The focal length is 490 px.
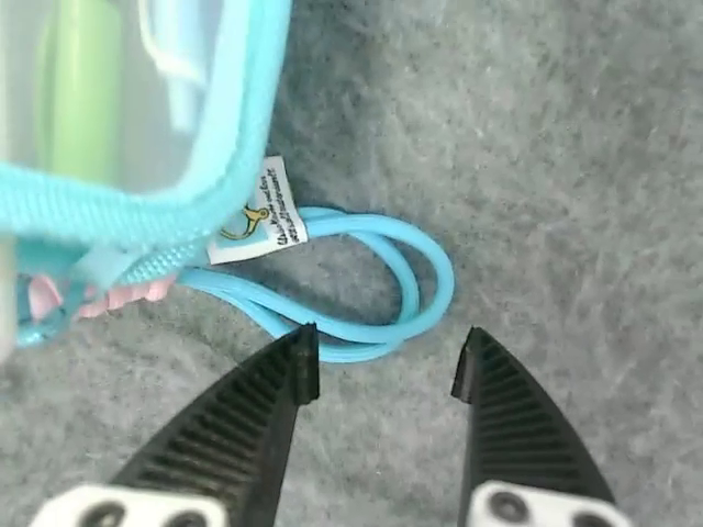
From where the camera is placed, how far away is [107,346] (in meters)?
0.158

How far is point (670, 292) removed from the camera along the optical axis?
6.85 inches

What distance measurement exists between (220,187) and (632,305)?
146mm

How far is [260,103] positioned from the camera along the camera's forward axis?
0.103m

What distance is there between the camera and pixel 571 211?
0.166 meters

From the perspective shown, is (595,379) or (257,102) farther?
(595,379)

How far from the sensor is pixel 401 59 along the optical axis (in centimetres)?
15.2

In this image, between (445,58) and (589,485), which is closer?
(589,485)

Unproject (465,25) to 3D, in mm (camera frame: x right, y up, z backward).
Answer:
(31, 73, -153)

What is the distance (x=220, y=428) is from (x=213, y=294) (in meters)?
0.071

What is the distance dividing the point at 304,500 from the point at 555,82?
6.41 inches

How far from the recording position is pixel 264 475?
0.289 feet

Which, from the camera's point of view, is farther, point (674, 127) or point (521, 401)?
point (674, 127)

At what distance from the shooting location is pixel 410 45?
0.499 ft

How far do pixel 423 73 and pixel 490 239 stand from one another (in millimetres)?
58

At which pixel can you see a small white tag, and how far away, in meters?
(259,213), 0.153 meters

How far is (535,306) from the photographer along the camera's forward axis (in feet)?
0.561

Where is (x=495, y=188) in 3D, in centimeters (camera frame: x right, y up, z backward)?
(4.4, 2.5, -16.2)
